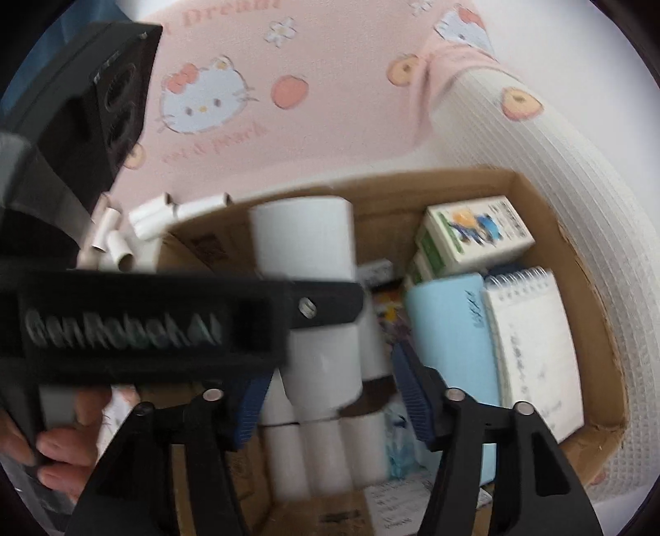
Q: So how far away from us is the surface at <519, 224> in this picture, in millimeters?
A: 164 millimeters
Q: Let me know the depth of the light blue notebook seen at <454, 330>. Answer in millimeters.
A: 149 millimeters
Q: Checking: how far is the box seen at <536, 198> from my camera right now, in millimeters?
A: 155 millimeters
